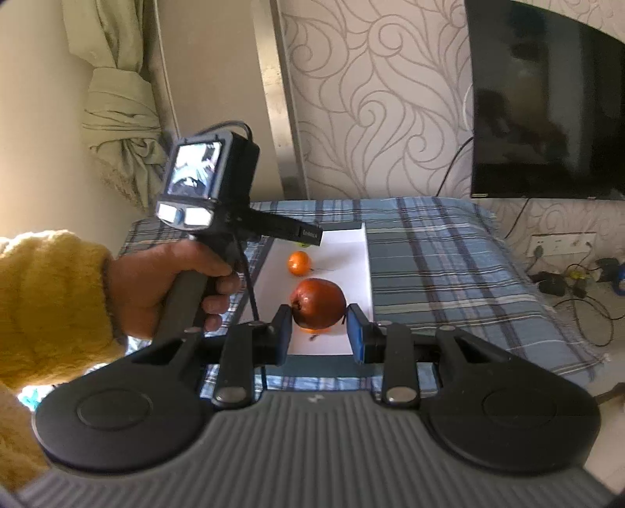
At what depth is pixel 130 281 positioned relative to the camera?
184 mm

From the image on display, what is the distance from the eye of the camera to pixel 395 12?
535 mm

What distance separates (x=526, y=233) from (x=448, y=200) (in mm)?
417

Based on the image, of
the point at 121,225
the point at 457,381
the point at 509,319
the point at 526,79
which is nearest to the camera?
the point at 457,381

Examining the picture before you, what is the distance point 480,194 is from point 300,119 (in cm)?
51.6

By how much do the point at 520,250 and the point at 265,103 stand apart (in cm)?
91.9

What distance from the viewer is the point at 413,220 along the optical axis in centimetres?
58.0

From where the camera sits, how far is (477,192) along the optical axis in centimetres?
66.5

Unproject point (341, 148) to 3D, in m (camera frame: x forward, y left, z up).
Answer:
(0.754, -0.066, 0.247)

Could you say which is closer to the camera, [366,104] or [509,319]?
[509,319]

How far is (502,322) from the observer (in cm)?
31.1

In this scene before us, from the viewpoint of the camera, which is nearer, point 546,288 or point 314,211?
point 314,211

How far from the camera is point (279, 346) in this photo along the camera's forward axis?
9.1 centimetres

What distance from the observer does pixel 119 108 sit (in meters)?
0.57

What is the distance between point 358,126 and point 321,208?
0.25m

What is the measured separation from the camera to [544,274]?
823mm

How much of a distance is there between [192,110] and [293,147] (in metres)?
0.31

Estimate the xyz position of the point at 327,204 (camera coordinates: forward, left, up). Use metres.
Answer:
(0.671, -0.024, 0.083)

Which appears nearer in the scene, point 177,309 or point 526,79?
point 177,309

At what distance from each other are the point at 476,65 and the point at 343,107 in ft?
1.17

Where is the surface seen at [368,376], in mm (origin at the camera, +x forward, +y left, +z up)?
(291, -57, -151)

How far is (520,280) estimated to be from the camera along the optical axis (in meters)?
0.39

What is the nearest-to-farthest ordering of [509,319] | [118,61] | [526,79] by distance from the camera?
[509,319]
[526,79]
[118,61]
